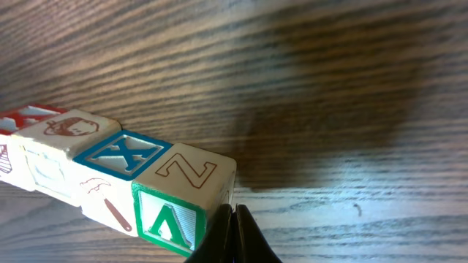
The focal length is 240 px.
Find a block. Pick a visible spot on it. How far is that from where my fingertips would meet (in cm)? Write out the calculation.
Where the fingertips would meet: at (231, 217), depth ≈ 9.5 cm
Block: at (57, 138), depth ≈ 9.9 cm
Forward = object depth - fingertip depth = 9.9 - 9.5 = 0.4 cm
Right of the fingertips ≈ -7.3 cm
Down from the fingertips ≈ -3.1 cm
Total distance = √(forward² + right² + down²) = √(0.4² + (-7.3)² + (-3.1)²) = 7.9 cm
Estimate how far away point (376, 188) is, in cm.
8.5
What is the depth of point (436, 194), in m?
0.079
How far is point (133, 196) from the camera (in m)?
0.088
